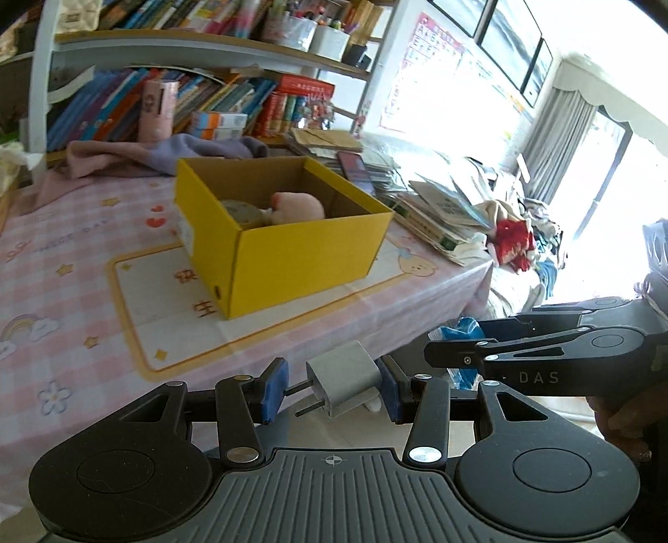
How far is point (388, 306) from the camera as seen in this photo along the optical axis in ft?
1.497

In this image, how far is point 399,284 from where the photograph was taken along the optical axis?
1.682 ft

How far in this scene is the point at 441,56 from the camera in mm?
1283

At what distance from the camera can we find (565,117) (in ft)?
7.932

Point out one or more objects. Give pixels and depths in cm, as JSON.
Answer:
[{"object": "white charger plug", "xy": [347, 378], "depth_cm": 12.8}]

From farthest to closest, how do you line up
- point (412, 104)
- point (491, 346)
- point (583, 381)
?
point (412, 104)
point (491, 346)
point (583, 381)

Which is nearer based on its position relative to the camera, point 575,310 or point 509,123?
point 575,310

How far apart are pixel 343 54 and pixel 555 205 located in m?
3.343

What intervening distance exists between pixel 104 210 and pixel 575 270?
13.624 feet

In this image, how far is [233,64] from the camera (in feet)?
2.436

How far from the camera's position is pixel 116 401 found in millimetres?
219

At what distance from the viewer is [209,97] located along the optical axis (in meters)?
0.663

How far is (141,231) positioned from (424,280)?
487 millimetres

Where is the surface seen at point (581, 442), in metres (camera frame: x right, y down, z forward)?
(0.059, 0.037, 0.051)

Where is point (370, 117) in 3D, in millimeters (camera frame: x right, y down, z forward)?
(169, -823, 1336)

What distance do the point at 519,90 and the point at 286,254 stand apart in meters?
2.953

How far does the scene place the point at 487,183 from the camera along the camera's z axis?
1.999m

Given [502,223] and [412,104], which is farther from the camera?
[502,223]
